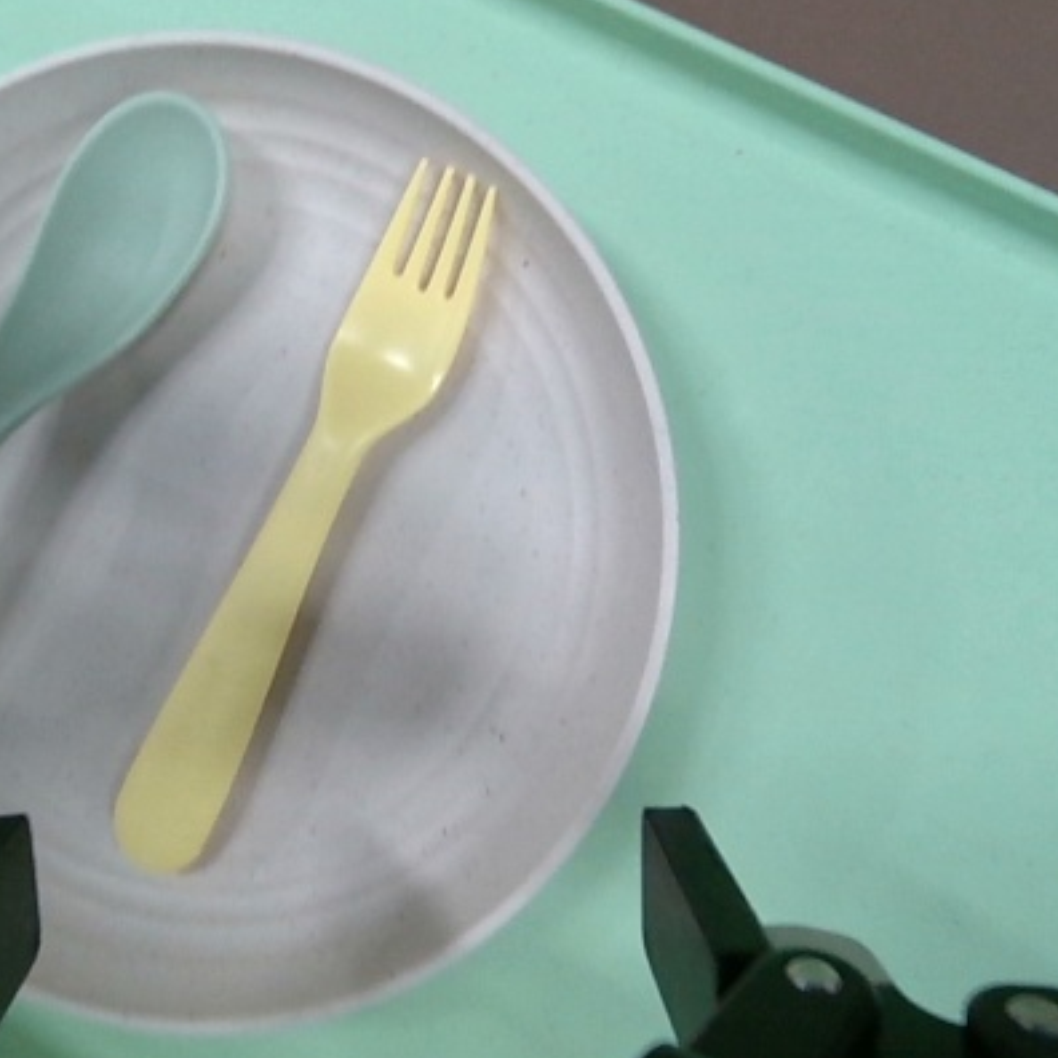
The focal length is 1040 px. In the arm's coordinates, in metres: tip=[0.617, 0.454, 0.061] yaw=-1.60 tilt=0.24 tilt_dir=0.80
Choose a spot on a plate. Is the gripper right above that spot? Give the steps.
Plate: at (484, 754)
Where the gripper would land: (404, 756)
Gap right in the picture ≈ 0.017 m
Gap up in the picture ≈ 0.000 m
Picture right, in the arm's axes = (cos(yaw), sin(yaw)) = (cos(-1.60), sin(-1.60)) = (-0.029, -1.000)
Picture up, in the arm's axes = (-sin(yaw), cos(yaw)) = (1.000, -0.029)
Move = gap right × picture right + gap up × picture up = 0.017 × (-0.029, -1.000) + 0.000 × (1.000, -0.029) = (0.000, -0.017) m
New position = tip + move = (0.617, 0.454) + (0.000, -0.017) = (0.617, 0.437) m
Length of the move = √(0.000² + (-0.017)²) = 0.017 m
Lined up (within 0.02 m)? 0.017 < 0.02, so yes
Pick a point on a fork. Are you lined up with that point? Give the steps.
Fork: at (311, 514)
Where the gripper would land: (404, 756)
Gap right in the picture ≈ -0.017 m
Gap up in the picture ≈ 0.052 m
Picture right, in the arm's axes = (cos(yaw), sin(yaw)) = (cos(-1.60), sin(-1.60)) = (-0.029, -1.000)
Picture up, in the arm's axes = (-sin(yaw), cos(yaw)) = (1.000, -0.029)
Move = gap right × picture right + gap up × picture up = -0.017 × (-0.029, -1.000) + 0.052 × (1.000, -0.029) = (0.052, 0.015) m
New position = tip + move = (0.617, 0.454) + (0.052, 0.015) = (0.669, 0.469) m
Length of the move = √(0.052² + 0.015²) = 0.054 m
Lined up (within 0.02 m)? 0.054 ≥ 0.02, so no
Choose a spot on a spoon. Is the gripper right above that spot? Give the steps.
Spoon: at (1, 388)
Where the gripper would land: (404, 756)
Gap right in the picture ≈ -0.078 m
Gap up in the picture ≈ 0.078 m
Picture right, in the arm's axes = (cos(yaw), sin(yaw)) = (cos(-1.60), sin(-1.60)) = (-0.029, -1.000)
Picture up, in the arm's axes = (-sin(yaw), cos(yaw)) = (1.000, -0.029)
Move = gap right × picture right + gap up × picture up = -0.078 × (-0.029, -1.000) + 0.078 × (1.000, -0.029) = (0.080, 0.076) m
New position = tip + move = (0.617, 0.454) + (0.080, 0.076) = (0.697, 0.530) m
Length of the move = √(0.080² + 0.076²) = 0.110 m
Lined up (within 0.02 m)? 0.110 ≥ 0.02, so no
